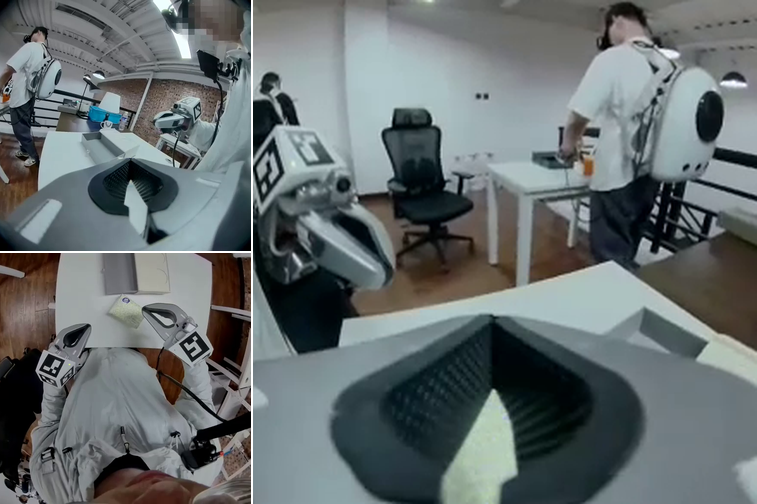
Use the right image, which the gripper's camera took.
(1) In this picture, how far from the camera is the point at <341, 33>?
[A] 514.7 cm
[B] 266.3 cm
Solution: [B]
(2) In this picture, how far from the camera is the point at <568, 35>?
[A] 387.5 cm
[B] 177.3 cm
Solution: [A]
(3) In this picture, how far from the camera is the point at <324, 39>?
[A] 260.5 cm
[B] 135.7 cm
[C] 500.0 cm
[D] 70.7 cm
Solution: [A]
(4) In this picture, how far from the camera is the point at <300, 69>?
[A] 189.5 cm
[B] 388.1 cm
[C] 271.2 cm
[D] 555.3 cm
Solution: [C]
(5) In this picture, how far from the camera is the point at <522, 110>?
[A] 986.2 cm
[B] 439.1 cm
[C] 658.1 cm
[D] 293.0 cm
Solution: [B]
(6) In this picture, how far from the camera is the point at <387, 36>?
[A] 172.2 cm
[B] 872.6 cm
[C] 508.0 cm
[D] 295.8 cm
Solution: [D]
